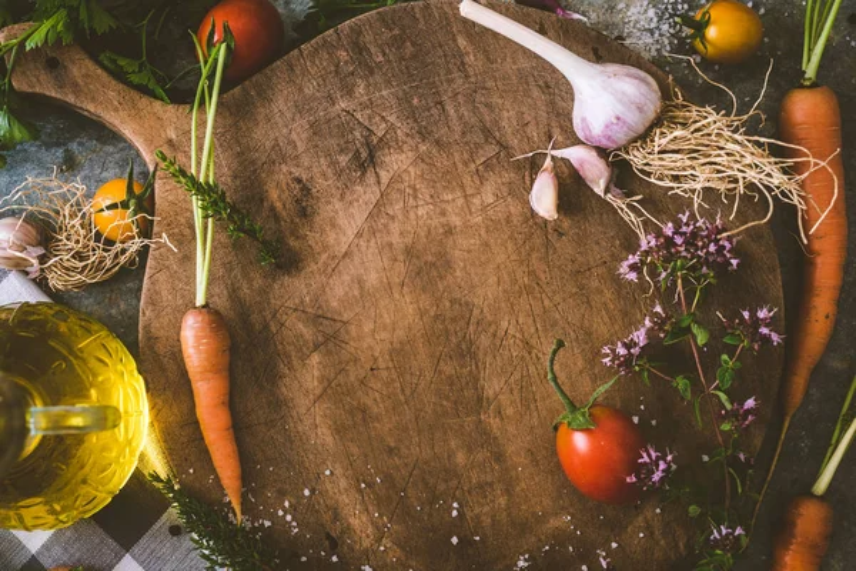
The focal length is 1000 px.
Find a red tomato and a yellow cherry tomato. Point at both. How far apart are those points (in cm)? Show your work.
Red tomato: pixel (602, 456), depth: about 49.2 cm
Yellow cherry tomato: pixel (123, 209), depth: about 53.4 cm
Difference across the image: about 27.8 cm
Depth difference = 53.4 - 49.2 = 4.2 cm
Distance = sqrt(difference across the image^2 + depth difference^2) = sqrt(27.8^2 + 4.2^2) = 28.1 cm
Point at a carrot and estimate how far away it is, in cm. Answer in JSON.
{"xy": [207, 319], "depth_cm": 51.2}
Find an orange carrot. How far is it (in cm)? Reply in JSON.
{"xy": [821, 246], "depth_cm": 54.8}
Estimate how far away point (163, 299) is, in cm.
52.7
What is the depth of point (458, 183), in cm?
52.9
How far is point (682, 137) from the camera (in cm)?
52.2
